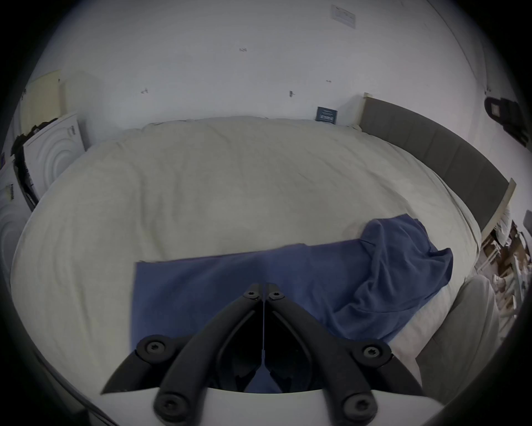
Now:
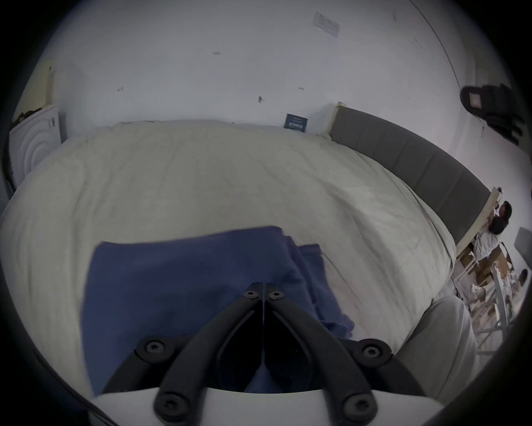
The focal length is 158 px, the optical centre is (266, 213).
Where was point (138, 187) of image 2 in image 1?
[219, 185]
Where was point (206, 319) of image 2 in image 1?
[344, 296]
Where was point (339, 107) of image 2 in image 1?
[366, 98]
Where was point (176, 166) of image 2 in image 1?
[248, 164]
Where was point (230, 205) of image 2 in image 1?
[319, 200]
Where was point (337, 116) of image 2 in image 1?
[365, 107]
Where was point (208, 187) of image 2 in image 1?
[291, 183]
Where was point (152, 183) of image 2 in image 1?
[233, 181]
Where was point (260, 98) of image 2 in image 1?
[291, 93]
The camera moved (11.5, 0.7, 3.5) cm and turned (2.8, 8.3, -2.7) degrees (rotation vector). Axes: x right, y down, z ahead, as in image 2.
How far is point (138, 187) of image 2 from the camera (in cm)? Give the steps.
In image 1: (219, 185)
Lens distortion: too large to triangulate
Depth: about 22.9 cm
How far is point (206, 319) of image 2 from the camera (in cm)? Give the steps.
In image 1: (344, 296)
Lens distortion: too large to triangulate
Depth: about 11.6 cm
